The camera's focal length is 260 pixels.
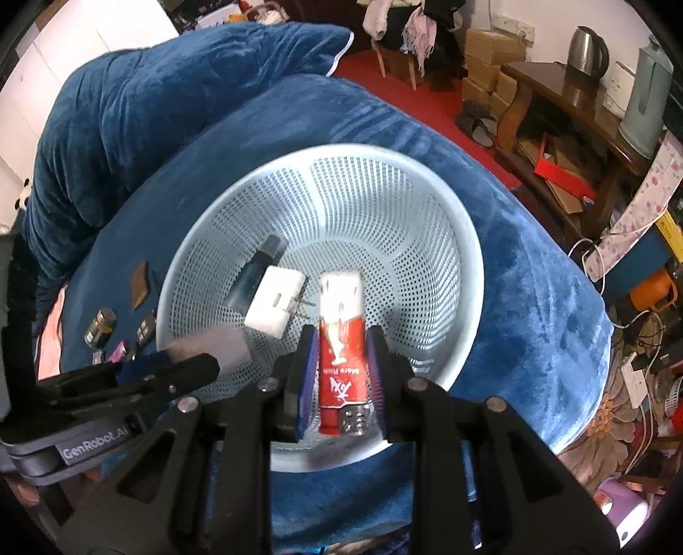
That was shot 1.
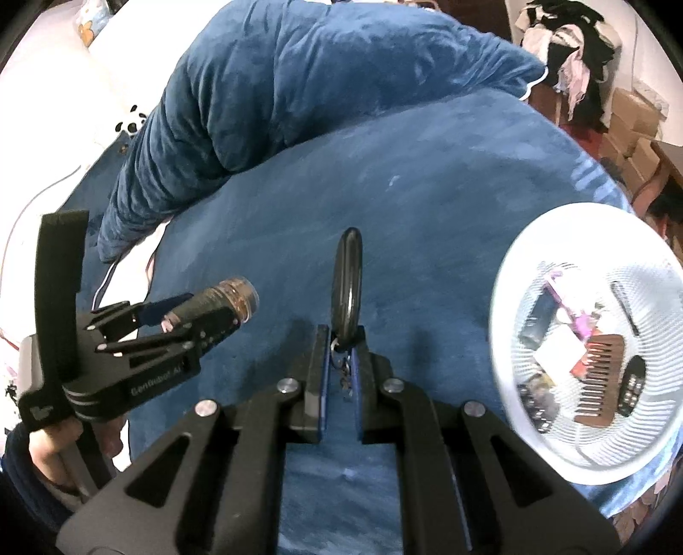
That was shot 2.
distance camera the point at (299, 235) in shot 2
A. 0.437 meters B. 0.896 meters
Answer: A. 0.437 meters
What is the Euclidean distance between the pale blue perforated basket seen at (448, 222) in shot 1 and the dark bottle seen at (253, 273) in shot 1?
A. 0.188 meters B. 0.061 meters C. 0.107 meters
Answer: A. 0.188 meters
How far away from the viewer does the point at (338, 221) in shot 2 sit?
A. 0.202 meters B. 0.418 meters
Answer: B. 0.418 meters
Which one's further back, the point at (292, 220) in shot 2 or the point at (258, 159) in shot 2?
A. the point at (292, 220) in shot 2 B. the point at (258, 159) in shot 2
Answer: B. the point at (258, 159) in shot 2
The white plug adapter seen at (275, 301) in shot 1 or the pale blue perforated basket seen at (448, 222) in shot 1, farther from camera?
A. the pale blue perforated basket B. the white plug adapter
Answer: B. the white plug adapter
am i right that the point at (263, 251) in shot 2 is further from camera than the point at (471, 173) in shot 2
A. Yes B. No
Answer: A. Yes
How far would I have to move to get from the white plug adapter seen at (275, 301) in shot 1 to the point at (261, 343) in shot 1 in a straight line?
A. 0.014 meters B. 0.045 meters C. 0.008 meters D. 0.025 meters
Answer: B. 0.045 meters
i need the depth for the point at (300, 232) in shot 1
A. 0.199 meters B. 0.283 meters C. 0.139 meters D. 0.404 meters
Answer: B. 0.283 meters
